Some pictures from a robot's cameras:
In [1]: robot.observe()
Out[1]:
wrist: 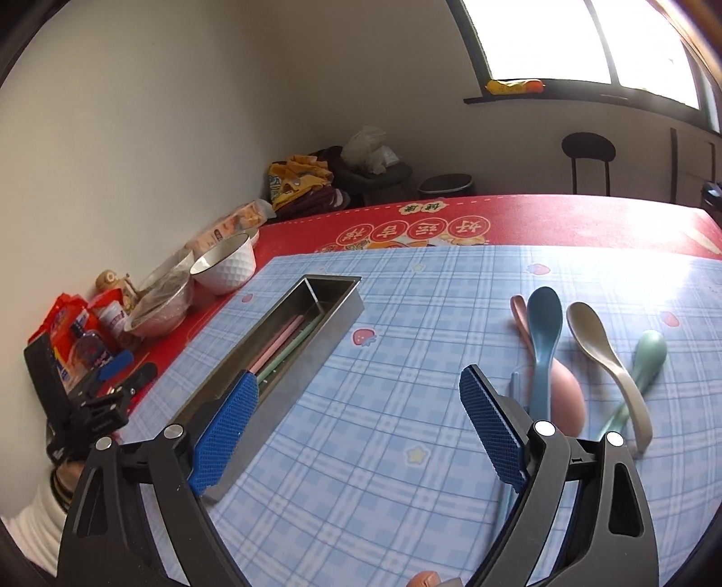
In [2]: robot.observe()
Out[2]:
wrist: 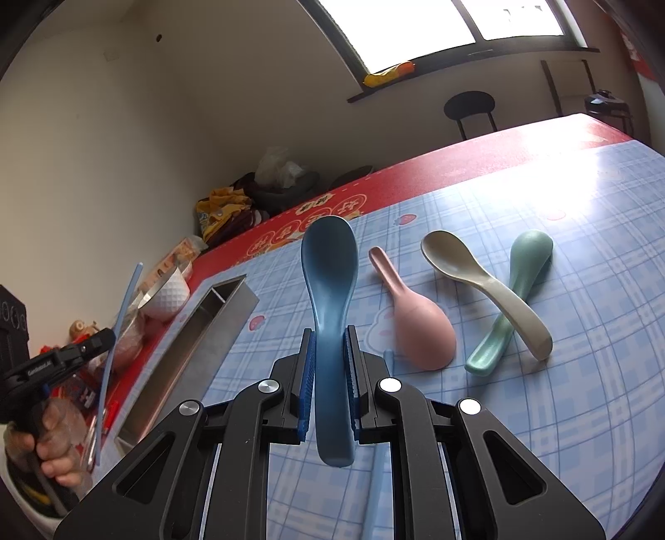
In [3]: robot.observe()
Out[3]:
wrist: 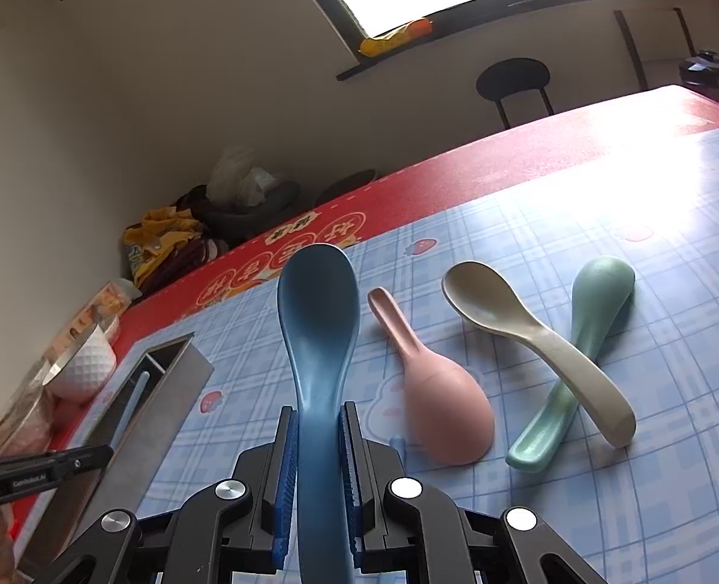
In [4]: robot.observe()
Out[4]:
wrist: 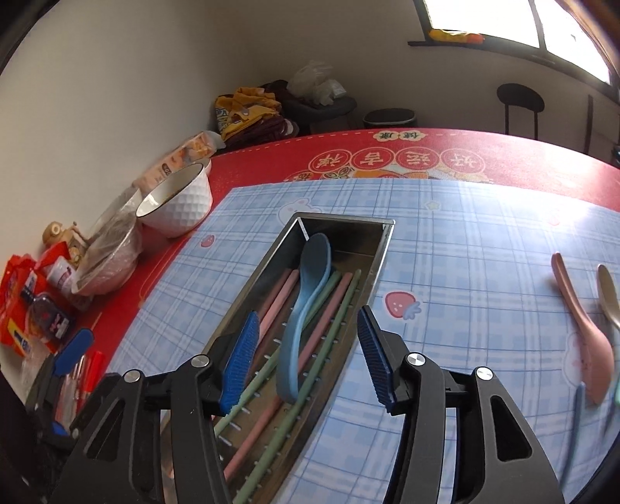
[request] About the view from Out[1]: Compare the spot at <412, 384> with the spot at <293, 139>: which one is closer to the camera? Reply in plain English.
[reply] The closer one is the spot at <412, 384>.
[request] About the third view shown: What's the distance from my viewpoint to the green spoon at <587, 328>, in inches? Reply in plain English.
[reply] Somewhere near 6.1 inches.
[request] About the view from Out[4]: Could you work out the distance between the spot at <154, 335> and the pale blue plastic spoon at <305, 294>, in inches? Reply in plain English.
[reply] About 7.7 inches.
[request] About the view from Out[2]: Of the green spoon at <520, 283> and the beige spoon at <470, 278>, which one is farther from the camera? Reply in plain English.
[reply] The farther one is the beige spoon.
